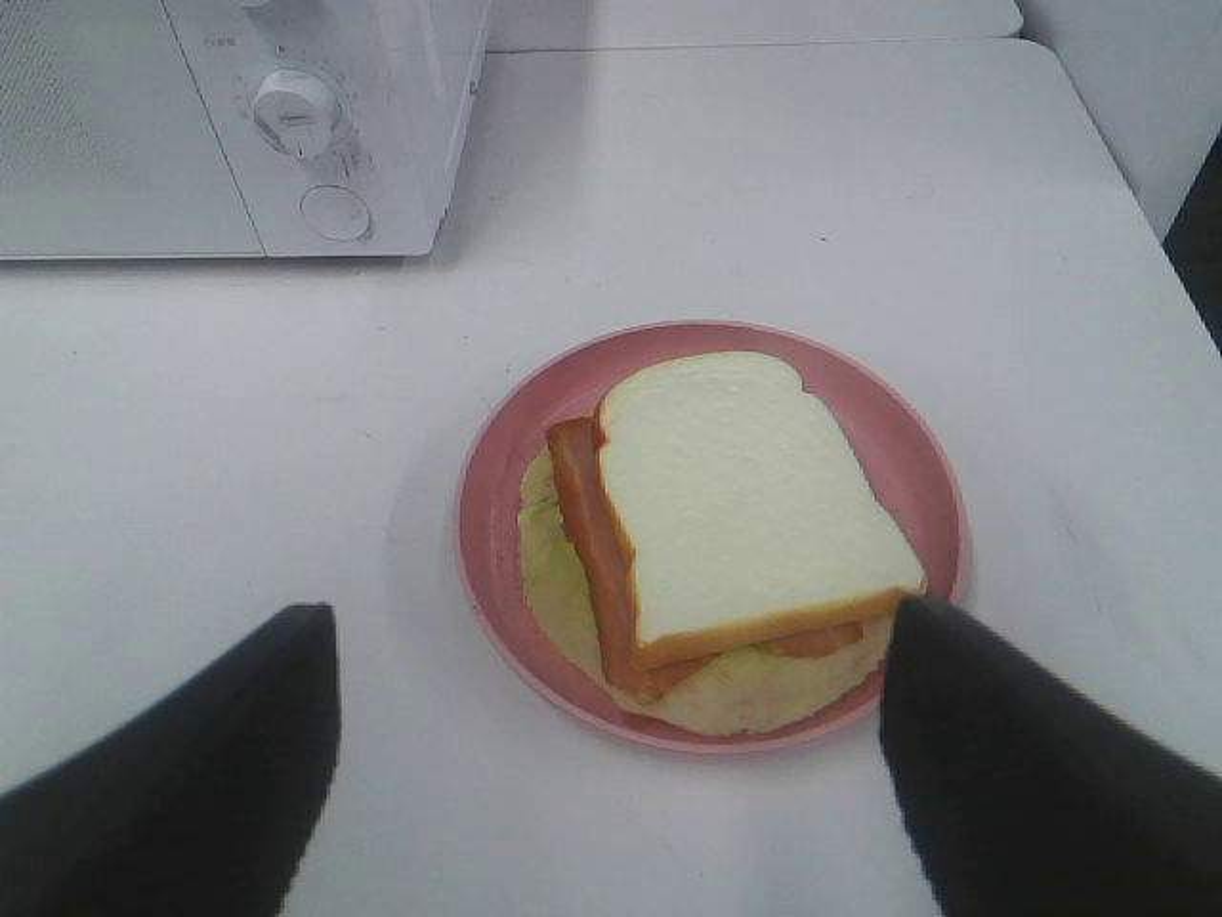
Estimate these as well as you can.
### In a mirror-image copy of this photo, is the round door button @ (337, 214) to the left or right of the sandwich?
right

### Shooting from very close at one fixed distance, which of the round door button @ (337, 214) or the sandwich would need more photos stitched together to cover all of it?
the sandwich

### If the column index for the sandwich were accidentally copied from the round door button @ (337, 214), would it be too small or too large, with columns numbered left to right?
too small

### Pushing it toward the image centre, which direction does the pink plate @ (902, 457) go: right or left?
left

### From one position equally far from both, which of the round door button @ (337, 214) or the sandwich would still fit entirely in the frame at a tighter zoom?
the round door button

